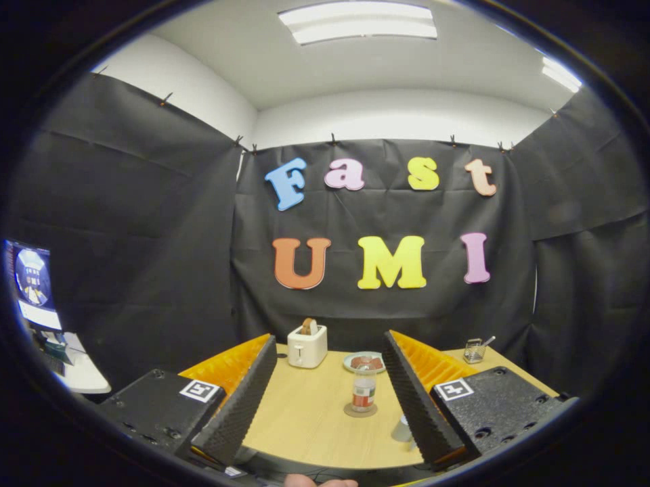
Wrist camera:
Estimate the distance from the camera to the point at (499, 235). (Unit: millimetres) Use a full sentence.
From where the picture was taken, the point at (499, 235) is about 661 millimeters away.
For this image, is the point at (288, 291) less than 470 millimeters away from the camera? Answer yes or no.
no
Is the camera more than 300 millimeters away from the point at (481, 243)? Answer yes or no.
yes
Answer this for the image: the point at (195, 183) closer to the camera than the point at (512, 272)? Answer yes or no.
no
What's the distance from my viewpoint to the point at (403, 191) (millimetres)? Use a full sentence.
Seen from the camera, the point at (403, 191) lies at a depth of 771 millimeters.
Say the depth of the point at (295, 243). (Unit: millimetres) Use a full sentence.
The estimated depth of the point at (295, 243) from the camera is 859 millimeters.
